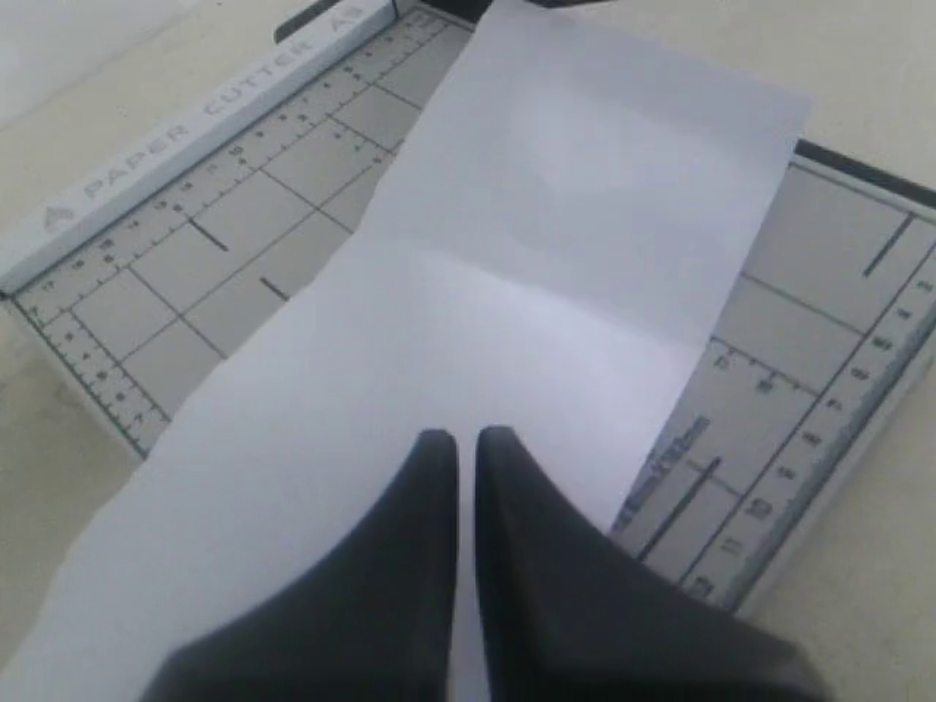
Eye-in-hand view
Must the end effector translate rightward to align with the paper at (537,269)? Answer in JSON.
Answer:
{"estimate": true}
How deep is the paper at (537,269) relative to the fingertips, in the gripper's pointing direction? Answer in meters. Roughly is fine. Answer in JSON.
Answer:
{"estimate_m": 0.08}
